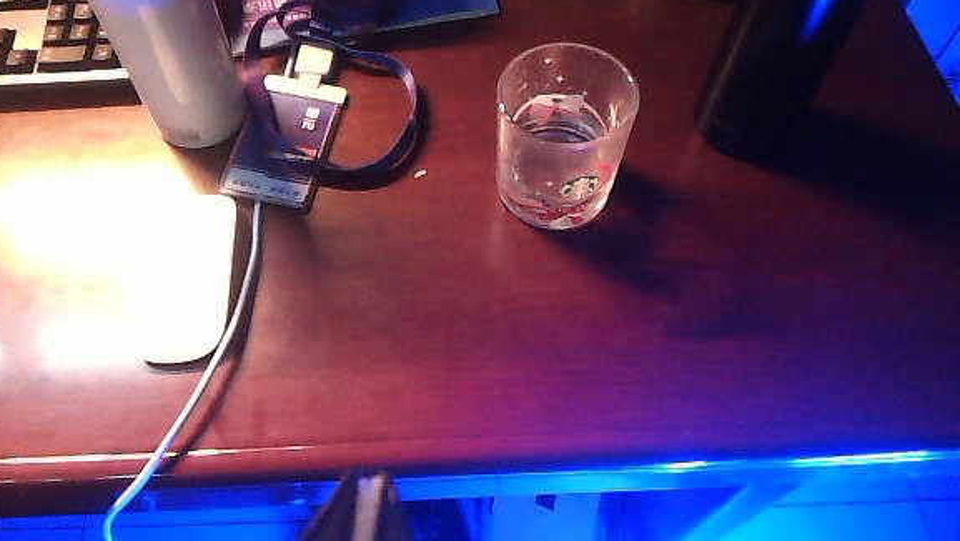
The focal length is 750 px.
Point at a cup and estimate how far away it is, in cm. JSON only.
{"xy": [566, 94], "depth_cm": 45.6}
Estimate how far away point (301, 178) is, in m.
0.500
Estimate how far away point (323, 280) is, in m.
0.463
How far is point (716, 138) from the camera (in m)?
0.505
